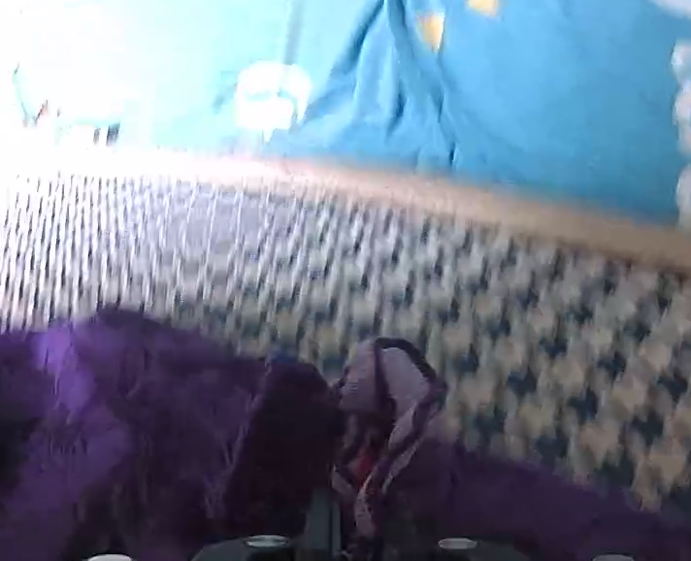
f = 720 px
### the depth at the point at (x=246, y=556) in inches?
The camera is 3 inches from the point at (x=246, y=556).

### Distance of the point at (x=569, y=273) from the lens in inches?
The depth is 12 inches.

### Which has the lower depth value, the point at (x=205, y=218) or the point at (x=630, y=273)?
The point at (x=630, y=273) is closer to the camera.

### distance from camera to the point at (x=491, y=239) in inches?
Maybe 13 inches.

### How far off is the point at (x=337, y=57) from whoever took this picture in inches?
About 16 inches.

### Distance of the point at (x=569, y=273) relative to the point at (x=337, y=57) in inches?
Roughly 8 inches in a straight line.

